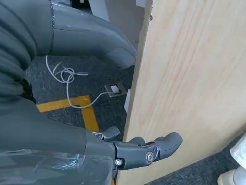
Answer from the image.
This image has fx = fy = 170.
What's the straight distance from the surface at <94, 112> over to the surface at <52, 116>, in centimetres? 21
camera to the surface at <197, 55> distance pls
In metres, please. 0.25
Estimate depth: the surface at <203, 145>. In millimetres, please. 619
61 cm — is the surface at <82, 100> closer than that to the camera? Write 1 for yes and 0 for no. 0
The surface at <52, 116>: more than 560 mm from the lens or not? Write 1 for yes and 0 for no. 1
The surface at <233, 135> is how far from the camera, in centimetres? 69
